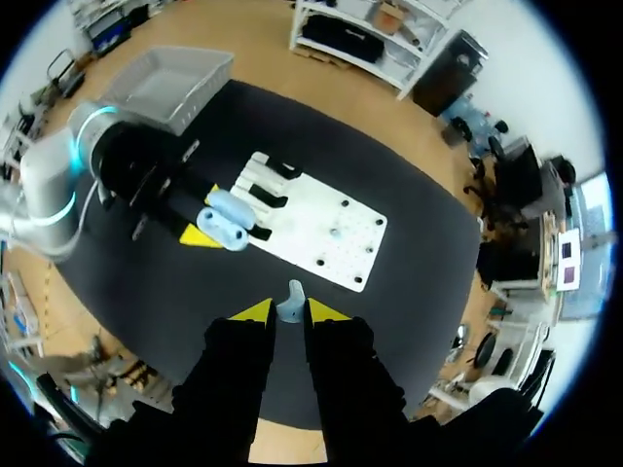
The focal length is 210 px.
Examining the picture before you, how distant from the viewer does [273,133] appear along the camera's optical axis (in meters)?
0.396

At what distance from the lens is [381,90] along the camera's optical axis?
1454 millimetres

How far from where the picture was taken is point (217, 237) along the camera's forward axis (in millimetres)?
170

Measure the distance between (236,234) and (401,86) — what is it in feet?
6.395

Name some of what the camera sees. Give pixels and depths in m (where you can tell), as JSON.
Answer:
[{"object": "small light blue earbud", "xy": [293, 301]}, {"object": "case", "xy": [227, 218], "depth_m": 0.171}]

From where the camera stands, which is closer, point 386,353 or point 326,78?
point 386,353

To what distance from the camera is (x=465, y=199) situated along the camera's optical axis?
1.391 meters

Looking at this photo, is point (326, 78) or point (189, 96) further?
point (326, 78)

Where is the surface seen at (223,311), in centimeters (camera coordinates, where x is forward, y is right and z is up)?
(32.2, -13.0, -14.7)

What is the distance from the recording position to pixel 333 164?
0.403m

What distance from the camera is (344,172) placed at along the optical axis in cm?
40.4

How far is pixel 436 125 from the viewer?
1497 millimetres

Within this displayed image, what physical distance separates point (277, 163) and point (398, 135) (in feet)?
4.764

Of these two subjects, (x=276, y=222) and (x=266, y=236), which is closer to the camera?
(x=266, y=236)

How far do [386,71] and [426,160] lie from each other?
0.885m

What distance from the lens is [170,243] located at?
1.077 feet

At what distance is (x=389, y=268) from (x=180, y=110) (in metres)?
0.523

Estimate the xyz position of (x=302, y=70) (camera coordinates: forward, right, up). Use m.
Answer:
(1.370, 0.033, 1.323)
